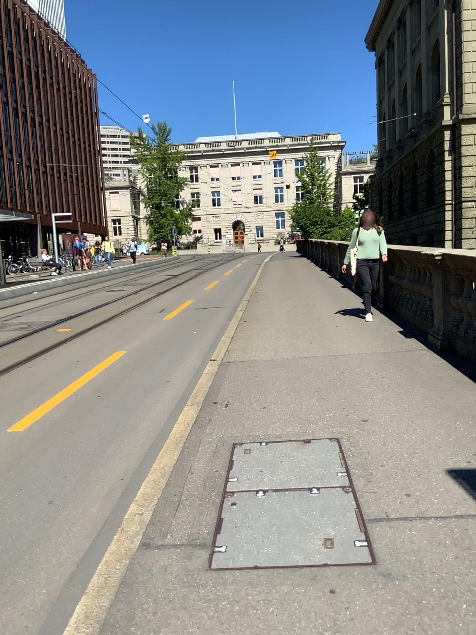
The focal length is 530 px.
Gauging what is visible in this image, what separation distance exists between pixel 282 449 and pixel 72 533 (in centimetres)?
137

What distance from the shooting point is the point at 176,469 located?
11.1ft

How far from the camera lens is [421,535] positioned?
2.37 metres

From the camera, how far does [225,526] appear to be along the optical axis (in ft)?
8.54

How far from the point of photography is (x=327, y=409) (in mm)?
4172

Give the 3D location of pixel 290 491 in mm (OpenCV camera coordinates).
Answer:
(280, 962, 2893)

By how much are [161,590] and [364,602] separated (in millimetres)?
806

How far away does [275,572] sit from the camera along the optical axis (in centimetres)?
220

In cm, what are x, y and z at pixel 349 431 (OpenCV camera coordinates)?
(77, 81, 367)

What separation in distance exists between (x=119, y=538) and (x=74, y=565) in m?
0.23

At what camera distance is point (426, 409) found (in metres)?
4.04

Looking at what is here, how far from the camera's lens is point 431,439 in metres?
3.44

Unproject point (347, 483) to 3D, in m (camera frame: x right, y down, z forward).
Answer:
(0.60, 0.93, 2.91)

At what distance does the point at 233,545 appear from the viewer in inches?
95.3

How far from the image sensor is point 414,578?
2100mm
